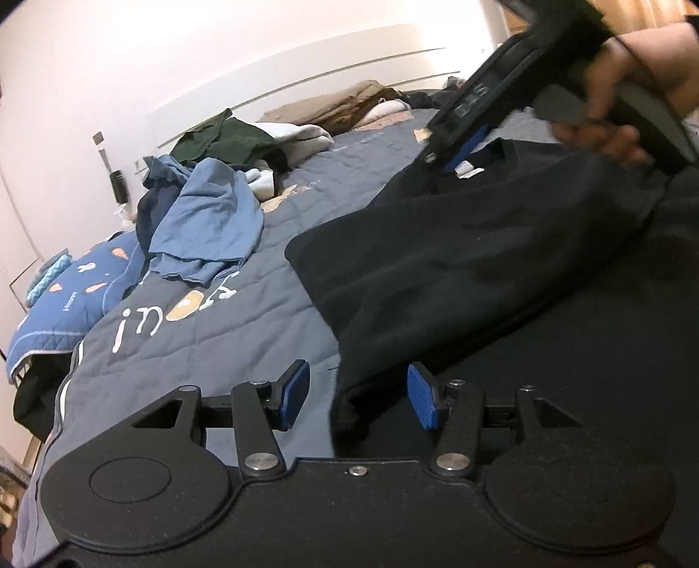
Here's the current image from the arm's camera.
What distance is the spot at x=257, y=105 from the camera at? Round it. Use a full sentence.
The estimated depth of the spot at x=257, y=105 from the camera is 1.37 metres.
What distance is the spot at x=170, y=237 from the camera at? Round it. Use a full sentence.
The estimated depth of the spot at x=170, y=237 from the camera is 0.49 metres.
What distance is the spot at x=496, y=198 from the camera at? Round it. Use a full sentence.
The estimated depth of the spot at x=496, y=198 from the camera is 0.32 metres.
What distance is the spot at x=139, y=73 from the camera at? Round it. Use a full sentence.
The estimated depth of the spot at x=139, y=73 from the camera is 1.11 metres.
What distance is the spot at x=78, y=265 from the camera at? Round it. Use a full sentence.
The estimated depth of the spot at x=78, y=265 from the camera is 0.61 metres.
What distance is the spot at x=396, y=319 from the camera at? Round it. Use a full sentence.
The estimated depth of the spot at x=396, y=319 from the camera is 0.21 metres.
